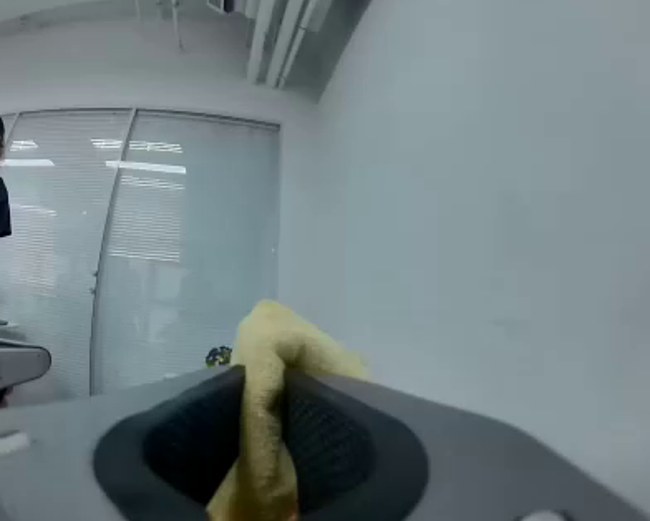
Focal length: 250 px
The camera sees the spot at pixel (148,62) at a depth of 51.4 inches.
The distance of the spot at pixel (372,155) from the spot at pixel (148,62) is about 75.8 inches.
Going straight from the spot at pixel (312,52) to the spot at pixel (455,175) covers 85.7 inches.
